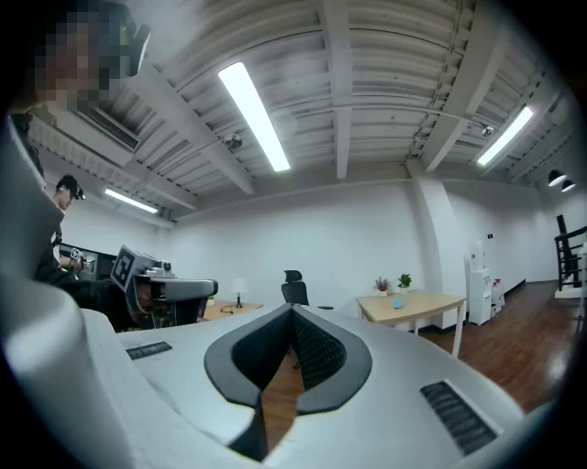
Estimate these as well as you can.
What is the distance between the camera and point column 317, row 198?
The depth is 3.52 m.
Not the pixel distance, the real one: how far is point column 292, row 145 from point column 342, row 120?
My estimate is 1.26 m.
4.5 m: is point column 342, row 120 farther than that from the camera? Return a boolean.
False
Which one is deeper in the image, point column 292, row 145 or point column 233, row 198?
Point column 233, row 198, by depth.
